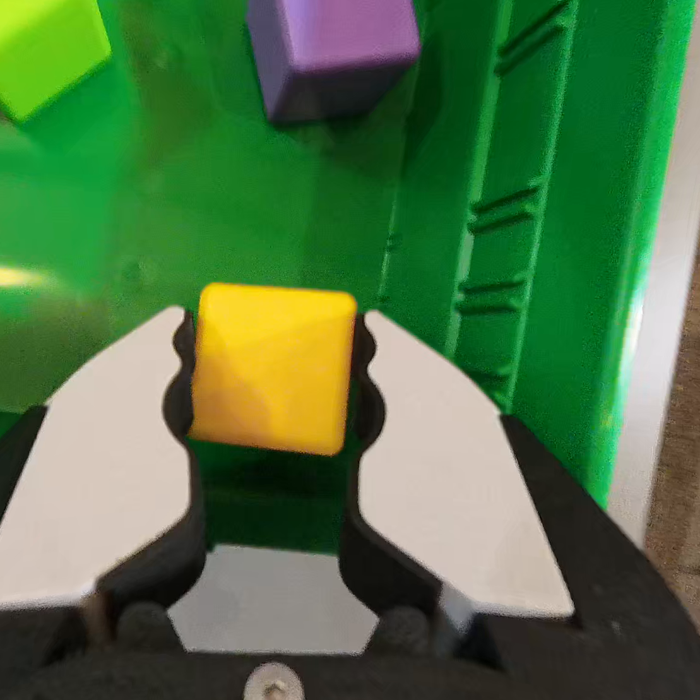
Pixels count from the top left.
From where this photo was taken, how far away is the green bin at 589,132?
Roughly 12 centimeters.
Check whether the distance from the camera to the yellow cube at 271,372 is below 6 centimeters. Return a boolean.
false
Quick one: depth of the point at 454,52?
Estimated at 18 centimeters.
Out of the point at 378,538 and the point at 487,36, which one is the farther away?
the point at 487,36
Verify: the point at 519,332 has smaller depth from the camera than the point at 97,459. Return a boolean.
false
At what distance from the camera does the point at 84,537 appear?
About 7 centimeters from the camera.
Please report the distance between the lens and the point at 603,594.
Maybe 7 centimeters.
